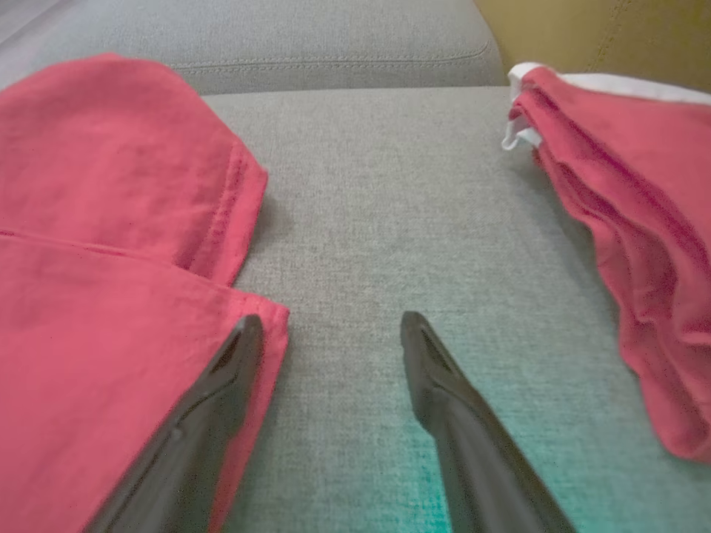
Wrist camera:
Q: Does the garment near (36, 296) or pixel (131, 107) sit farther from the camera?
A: Pixel (131, 107).
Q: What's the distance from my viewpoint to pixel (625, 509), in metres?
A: 0.09m.
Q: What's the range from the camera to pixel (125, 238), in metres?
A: 0.12m.
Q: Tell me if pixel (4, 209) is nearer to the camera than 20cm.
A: Yes.
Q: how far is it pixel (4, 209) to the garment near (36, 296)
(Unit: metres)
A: 0.05m.
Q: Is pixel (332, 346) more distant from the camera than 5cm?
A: Yes.
